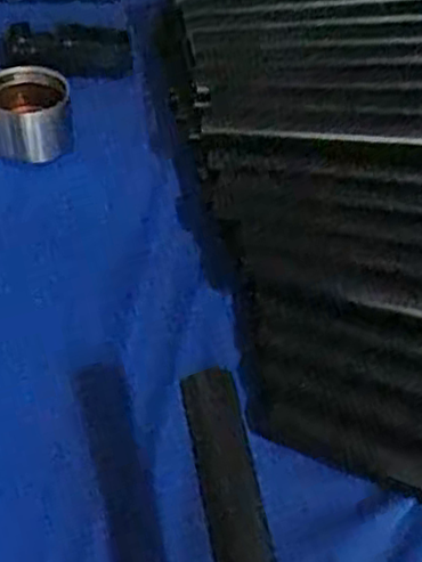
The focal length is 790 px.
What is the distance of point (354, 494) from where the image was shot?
1.417 ft

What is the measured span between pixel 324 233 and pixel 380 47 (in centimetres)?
19.5

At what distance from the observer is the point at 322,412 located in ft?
1.494

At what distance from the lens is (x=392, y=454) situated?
44.4 centimetres

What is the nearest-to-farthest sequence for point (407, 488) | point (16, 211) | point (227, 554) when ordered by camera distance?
point (227, 554) → point (407, 488) → point (16, 211)

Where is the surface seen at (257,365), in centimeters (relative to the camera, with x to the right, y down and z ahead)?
(2.8, 5.0, 46.8)

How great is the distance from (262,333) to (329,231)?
87 mm

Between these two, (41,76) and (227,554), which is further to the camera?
(41,76)

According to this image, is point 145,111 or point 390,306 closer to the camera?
point 390,306

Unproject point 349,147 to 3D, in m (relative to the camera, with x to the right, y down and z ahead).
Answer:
(0.098, -0.094, 0.557)

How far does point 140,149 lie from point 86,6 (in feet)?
0.870

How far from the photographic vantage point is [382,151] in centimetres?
55.5

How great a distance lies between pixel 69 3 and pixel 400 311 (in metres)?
0.494

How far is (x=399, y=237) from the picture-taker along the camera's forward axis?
51.1 cm

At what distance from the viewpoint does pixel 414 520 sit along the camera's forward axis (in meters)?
0.422

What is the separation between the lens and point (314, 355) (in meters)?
0.469

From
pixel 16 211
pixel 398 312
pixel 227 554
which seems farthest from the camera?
pixel 16 211

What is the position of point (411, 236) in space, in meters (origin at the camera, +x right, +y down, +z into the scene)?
(0.131, -0.029, 0.512)

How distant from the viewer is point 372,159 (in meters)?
0.553

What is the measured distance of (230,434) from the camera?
13.88 inches

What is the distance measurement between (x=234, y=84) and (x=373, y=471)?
32.1 centimetres

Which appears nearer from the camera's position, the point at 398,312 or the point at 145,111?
the point at 398,312

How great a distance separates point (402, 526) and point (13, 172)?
15.09 inches
